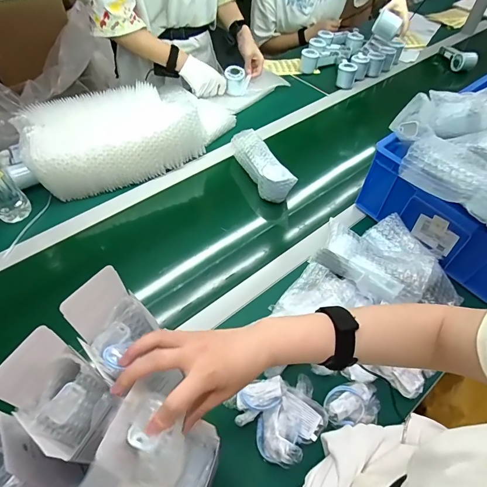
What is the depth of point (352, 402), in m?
0.515
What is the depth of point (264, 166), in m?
0.765
